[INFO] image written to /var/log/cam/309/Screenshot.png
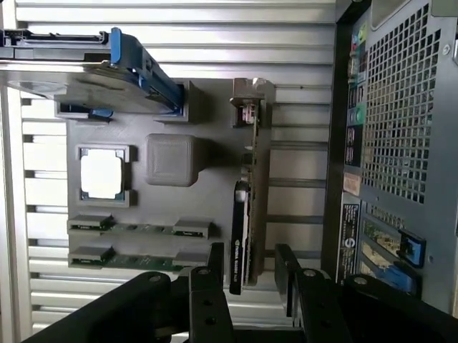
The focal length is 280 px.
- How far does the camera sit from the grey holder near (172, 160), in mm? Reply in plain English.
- Somewhere near 155 mm.
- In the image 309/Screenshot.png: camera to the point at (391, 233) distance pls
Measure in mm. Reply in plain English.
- 189 mm.
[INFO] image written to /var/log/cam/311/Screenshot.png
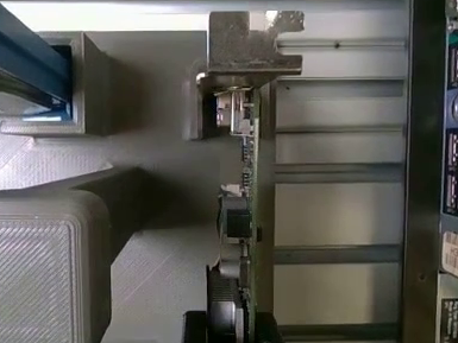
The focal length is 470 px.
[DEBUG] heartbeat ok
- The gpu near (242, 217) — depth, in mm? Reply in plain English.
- The gpu near (242, 217) sits about 147 mm away.
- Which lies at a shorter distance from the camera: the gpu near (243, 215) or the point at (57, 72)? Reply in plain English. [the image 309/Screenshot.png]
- The point at (57, 72) is closer.
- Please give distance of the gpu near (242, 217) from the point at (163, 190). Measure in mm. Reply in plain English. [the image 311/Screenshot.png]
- It's about 77 mm.
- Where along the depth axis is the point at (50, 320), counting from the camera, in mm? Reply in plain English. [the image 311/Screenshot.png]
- The camera is 74 mm from the point at (50, 320).
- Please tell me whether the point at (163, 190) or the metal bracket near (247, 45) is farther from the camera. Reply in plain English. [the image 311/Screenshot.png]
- It would be the point at (163, 190).
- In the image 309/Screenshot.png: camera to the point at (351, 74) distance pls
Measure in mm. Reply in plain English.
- About 258 mm.
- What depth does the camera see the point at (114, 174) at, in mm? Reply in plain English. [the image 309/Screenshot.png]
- The depth is 288 mm.
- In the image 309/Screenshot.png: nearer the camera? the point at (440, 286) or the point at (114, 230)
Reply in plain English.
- That would be the point at (440, 286).
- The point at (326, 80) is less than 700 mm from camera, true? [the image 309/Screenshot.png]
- yes
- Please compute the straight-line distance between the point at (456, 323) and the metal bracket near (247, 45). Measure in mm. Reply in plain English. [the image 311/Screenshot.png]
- They're about 184 mm apart.
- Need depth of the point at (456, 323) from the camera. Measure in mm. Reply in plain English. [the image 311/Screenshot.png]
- Roughly 217 mm from the viewpoint.
